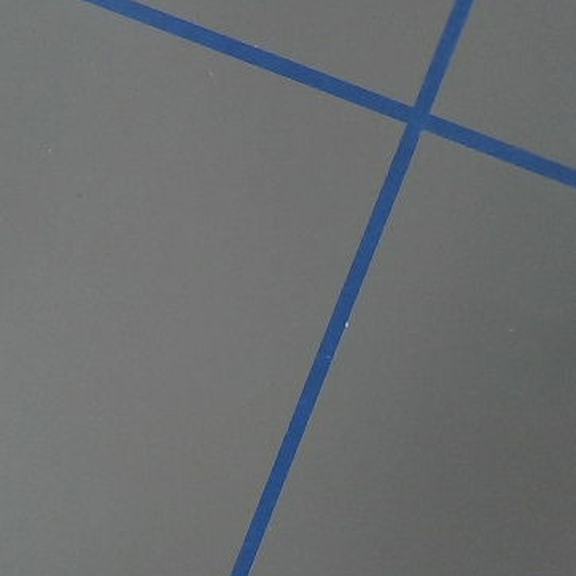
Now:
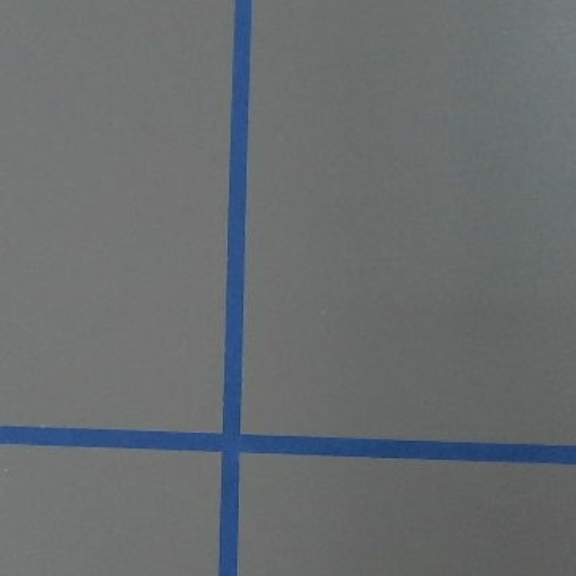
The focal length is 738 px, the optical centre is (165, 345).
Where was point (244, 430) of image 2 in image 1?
[433, 111]
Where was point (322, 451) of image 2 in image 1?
[494, 152]
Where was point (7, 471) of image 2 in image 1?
[211, 76]
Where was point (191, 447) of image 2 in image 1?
[381, 110]
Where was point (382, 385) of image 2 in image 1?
[569, 113]
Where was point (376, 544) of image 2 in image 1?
[508, 248]
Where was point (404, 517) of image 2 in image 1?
[542, 233]
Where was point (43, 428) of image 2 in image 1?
[256, 48]
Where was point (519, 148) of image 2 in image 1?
out of view
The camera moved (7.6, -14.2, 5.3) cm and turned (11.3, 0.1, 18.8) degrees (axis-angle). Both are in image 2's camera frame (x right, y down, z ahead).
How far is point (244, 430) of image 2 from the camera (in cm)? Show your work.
In image 1: (433, 111)
Lens distortion: small
Without the rotation = (433, 111) rotated by (-11.3, -0.1, -18.8) degrees = (356, 193)
Shift in y = 193 - 430 = -237 px
Pixels from centre = 193 - 345 = -152 px
Depth = (focal length * move down - pixels from centre * move ahead) / shift = (738 * (-14.2) - (-152) * 5.3) / (-237) = (-10479.6 - (-805.6)) / (-237) = -9674 / (-237) = 40.8 cm
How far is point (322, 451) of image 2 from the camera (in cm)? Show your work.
In image 1: (494, 152)
Lens distortion: small
Without the rotation = (494, 152) rotated by (-11.3, -0.1, -18.8) degrees = (425, 209)
Shift in y = 209 - 451 = -242 px
Pixels from centre = 209 - 345 = -136 px
Depth = (focal length * move down - pixels from centre * move ahead) / shift = (738 * (-14.2) - (-136) * 5.3) / (-242) = (-10479.6 - (-720.8)) / (-242) = -9758.8 / (-242) = 40.3 cm
